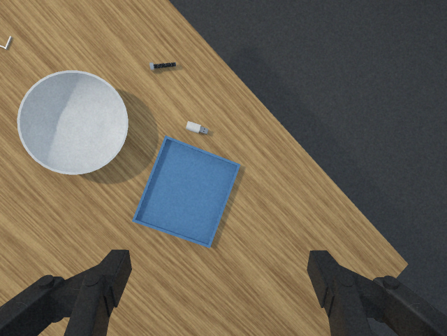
> How far is the bowl at (73,122) from me, looking through this camera?
38.9 centimeters
> What depth would a depth sensor at the camera report for the bolt at (160,65)?
40.1 centimeters
> i need the depth for the point at (7,54)
38.3 centimeters
> Tell me how far into the scene the tray at (187,191) sits, measured from the camera.
40.8 centimeters
> Report the point-to-point distance between the tray at (187,191) and the bolt at (160,65).
18.7 centimeters
> I need the actual distance from the bowl at (73,122) to the plug at (196,128), not the on-screen one.
17.2 centimeters
> What distance is the plug at (196,128) from the camera at?
40.4 centimeters
> If I'm looking through this camera, how far away is the point at (319,334)?
43.4 centimeters
